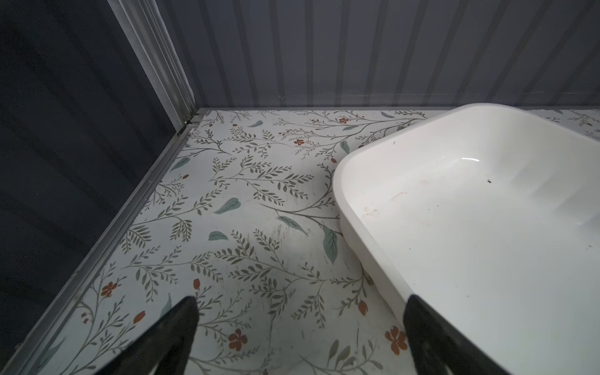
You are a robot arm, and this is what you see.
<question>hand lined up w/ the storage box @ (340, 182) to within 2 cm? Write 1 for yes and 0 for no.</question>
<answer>0</answer>
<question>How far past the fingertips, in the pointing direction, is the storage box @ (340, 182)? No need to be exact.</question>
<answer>It's 4 in.</answer>
